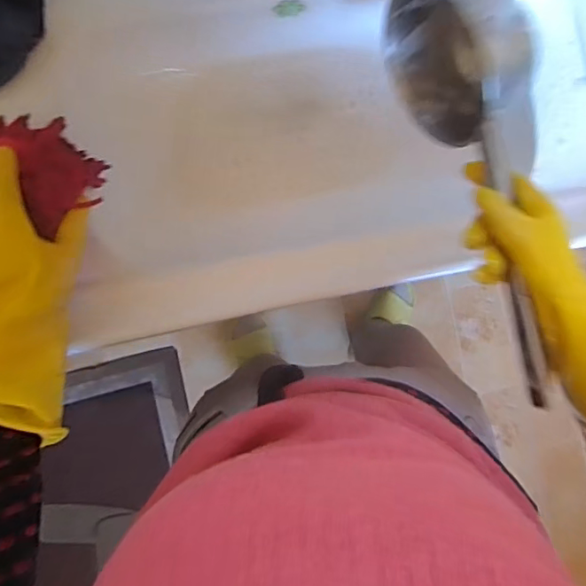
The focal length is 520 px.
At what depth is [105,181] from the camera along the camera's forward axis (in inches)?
22.68

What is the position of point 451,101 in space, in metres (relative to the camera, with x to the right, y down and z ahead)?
(0.174, -0.210, 0.526)

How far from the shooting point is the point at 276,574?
0.260m

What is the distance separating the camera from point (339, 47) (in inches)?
25.00

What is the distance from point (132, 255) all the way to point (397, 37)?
36.0 cm

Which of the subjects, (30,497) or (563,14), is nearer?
(30,497)

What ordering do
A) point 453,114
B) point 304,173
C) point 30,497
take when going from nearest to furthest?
1. point 30,497
2. point 453,114
3. point 304,173

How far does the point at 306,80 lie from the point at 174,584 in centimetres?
56.6

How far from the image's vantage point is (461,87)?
51.9cm

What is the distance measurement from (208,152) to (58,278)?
0.781 feet

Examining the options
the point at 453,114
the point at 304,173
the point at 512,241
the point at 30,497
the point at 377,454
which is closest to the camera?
the point at 377,454

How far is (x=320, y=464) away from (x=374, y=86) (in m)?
0.494

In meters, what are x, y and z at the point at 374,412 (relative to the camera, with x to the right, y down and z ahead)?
(0.064, 0.084, 0.403)

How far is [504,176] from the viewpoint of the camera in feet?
1.434

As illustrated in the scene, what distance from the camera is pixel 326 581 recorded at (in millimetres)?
254

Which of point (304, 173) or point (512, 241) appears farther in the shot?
point (304, 173)

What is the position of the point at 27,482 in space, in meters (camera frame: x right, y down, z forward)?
(-0.201, 0.140, 0.471)

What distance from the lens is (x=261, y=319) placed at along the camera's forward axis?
1.350 m

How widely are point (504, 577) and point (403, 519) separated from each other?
0.166ft

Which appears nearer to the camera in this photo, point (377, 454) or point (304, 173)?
point (377, 454)

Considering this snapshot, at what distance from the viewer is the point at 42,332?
1.605ft

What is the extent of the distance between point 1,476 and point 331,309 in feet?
3.073

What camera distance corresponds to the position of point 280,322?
4.407 ft
